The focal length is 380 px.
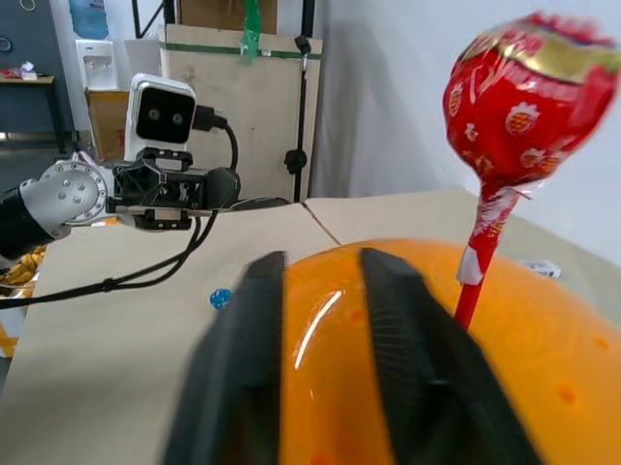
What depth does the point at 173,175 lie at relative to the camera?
0.26 m

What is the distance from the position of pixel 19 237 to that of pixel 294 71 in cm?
80.7

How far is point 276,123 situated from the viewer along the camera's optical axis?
101.5cm

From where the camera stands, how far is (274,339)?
0.07 meters

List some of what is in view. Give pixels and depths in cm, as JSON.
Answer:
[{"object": "red stick", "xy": [473, 281], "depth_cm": 10.0}]

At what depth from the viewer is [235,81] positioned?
94.3 centimetres

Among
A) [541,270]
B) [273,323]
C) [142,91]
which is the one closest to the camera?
[273,323]

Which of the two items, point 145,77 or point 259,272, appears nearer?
point 259,272

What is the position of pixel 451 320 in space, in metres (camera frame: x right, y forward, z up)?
(0.028, 0.071, -0.017)

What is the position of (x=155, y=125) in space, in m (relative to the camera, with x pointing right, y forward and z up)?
(-0.104, 0.269, 0.073)

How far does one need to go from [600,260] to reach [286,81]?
2.501 ft

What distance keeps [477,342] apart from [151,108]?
0.26m

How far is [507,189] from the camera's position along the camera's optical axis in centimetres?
8.1

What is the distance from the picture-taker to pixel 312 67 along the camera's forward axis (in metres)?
0.98

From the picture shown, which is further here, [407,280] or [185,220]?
[185,220]

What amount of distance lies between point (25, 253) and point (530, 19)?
14.58 inches

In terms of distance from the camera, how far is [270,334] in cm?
6.6

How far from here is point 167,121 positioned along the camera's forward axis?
27.3 centimetres
